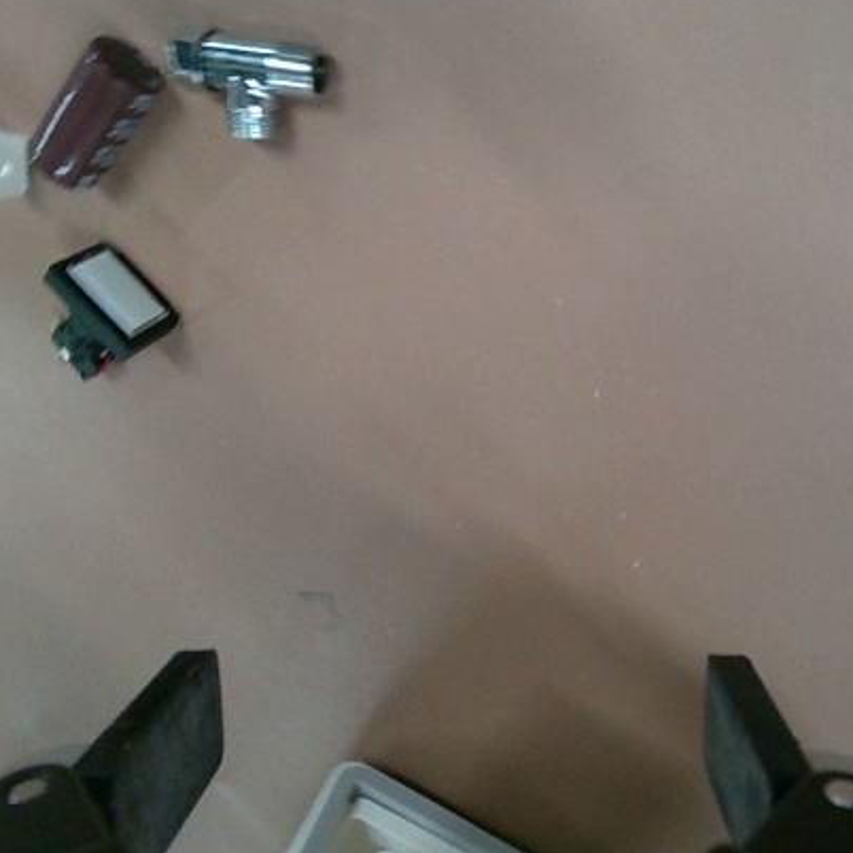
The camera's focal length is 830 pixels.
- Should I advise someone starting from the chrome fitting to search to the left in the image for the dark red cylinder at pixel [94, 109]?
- Yes.
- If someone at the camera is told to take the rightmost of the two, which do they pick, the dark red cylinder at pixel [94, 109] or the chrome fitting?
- The chrome fitting.
